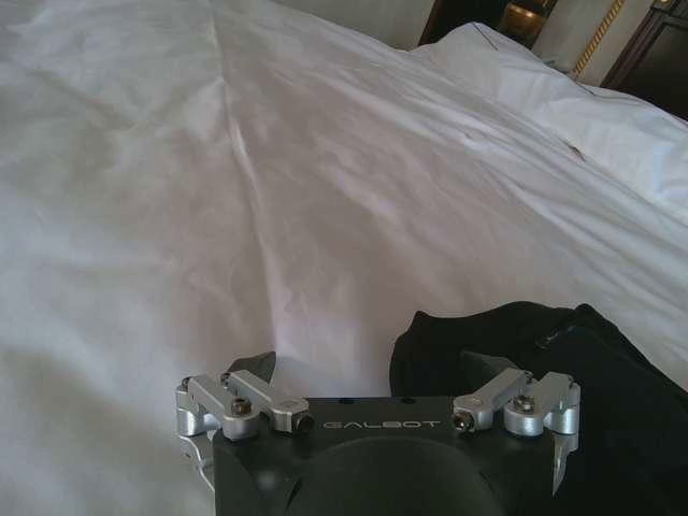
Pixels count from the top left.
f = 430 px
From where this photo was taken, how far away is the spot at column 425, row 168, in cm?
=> 50 cm or so.
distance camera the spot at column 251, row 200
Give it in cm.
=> I'd say 30 cm.
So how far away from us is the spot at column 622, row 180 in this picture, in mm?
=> It's 788 mm away.
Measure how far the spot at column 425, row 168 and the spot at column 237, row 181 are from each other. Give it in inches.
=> About 10 in.
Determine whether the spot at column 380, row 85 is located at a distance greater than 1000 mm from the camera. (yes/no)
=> no
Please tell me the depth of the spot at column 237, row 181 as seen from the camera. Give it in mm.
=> Roughly 316 mm from the viewpoint.
